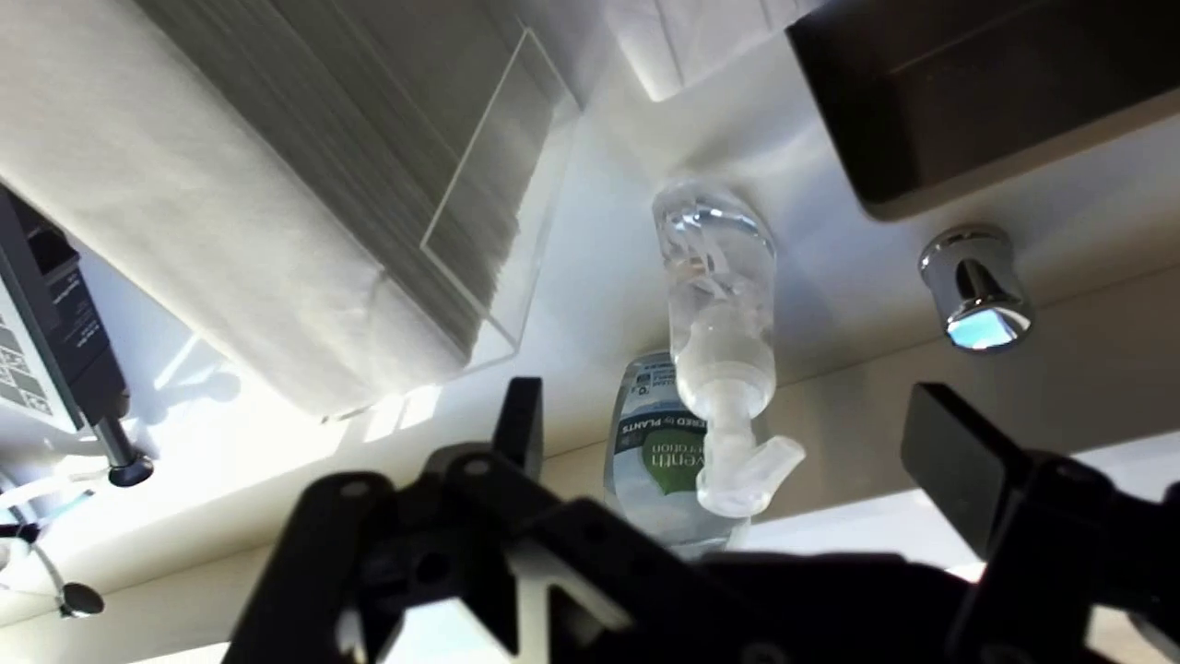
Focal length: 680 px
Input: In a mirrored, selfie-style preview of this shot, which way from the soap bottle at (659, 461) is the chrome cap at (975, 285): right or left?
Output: left
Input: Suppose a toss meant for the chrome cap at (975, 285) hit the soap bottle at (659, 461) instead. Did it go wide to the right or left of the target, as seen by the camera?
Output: left
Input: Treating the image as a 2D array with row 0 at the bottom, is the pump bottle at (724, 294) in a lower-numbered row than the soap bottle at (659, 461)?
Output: no
